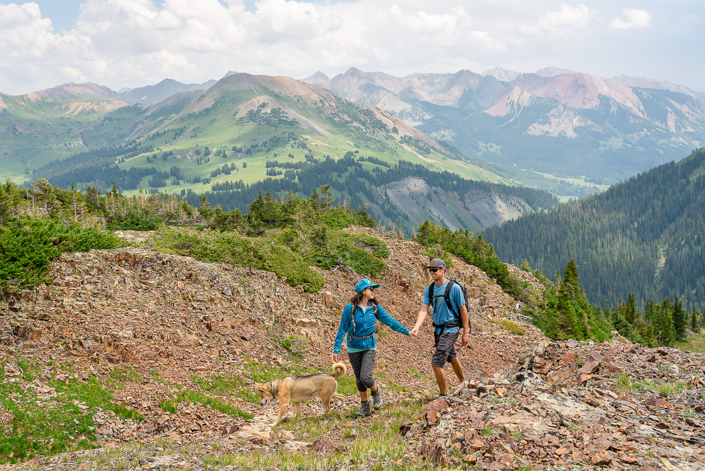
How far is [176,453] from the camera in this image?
8445mm

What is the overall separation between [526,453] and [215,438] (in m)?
7.60

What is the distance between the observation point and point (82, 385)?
11.3 m

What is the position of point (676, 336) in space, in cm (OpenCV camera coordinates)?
(6664, 2066, 7806)

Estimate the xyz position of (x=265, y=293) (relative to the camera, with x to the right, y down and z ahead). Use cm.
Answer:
(-434, 286, 1888)

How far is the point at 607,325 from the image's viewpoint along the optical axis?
42438mm

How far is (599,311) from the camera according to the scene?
58531 mm

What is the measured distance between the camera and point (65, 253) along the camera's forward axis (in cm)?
1533

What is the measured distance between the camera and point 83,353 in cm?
1239

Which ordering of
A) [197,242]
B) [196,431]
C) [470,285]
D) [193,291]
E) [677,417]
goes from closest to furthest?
[677,417], [196,431], [193,291], [197,242], [470,285]

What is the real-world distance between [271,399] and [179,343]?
5.40 metres

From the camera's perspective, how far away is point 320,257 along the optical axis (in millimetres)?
24656

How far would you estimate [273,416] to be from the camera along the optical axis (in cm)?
1192

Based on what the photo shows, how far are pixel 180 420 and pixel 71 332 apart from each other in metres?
5.21

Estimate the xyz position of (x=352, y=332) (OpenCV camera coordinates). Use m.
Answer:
(0.01, 2.54, 9.91)

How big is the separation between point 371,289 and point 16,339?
11.4m

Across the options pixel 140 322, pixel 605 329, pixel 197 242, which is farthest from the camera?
pixel 605 329

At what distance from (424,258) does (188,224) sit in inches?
1023

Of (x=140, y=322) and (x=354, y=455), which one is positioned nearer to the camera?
(x=354, y=455)

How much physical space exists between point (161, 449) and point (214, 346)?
20.6 ft

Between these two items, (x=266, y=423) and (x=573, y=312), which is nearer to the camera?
(x=266, y=423)

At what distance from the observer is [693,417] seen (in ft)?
23.5

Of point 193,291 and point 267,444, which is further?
point 193,291
